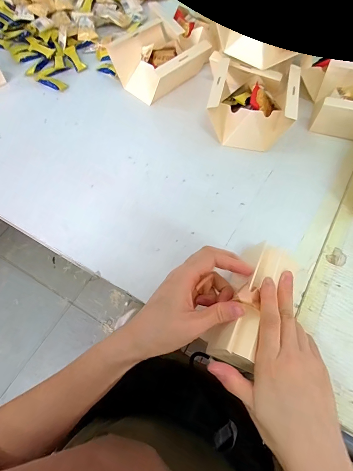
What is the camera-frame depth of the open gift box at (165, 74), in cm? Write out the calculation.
Edge pixels: (119, 80), (209, 34)
Real size parallel to the image plane ≈ 18.7 cm
Size in the image = √((209 - 119)² + (80 - 34)²) = 101 px
Focal length ≈ 290 px
Distance = focal length × real size / size in the image = 290 × 18.7 / 101 = 53.7 cm
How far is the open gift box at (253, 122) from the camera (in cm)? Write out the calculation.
Edge pixels: (229, 57), (229, 147)
Real size parallel to the image plane ≈ 14.7 cm
Size in the image = 147 - 57 = 90 px
Distance = focal length × real size / size in the image = 290 × 14.7 / 90 = 47.4 cm
